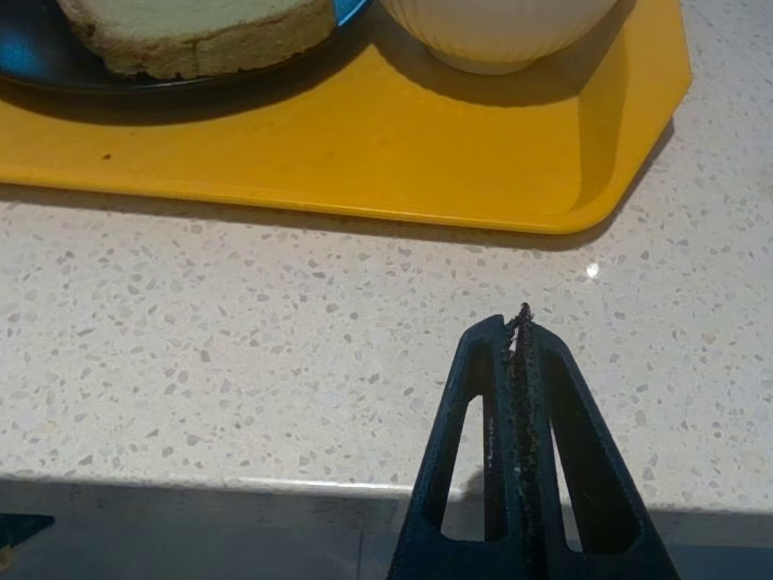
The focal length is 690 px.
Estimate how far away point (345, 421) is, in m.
0.212
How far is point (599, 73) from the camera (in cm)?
28.2
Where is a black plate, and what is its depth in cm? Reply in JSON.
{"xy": [5, 31], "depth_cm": 26.8}
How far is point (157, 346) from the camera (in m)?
0.221
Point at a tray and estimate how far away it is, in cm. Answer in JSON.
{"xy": [382, 137], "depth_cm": 27.3}
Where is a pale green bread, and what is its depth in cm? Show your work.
Location: (166, 36)
Edges: (77, 35), (327, 35)
Size in pixels = 327 - 77 = 250 px
Physical size: about 9.2 cm
Distance from the camera = focal length * physical size / size in pixels = 690 * 9.2 / 250 = 25.4 cm
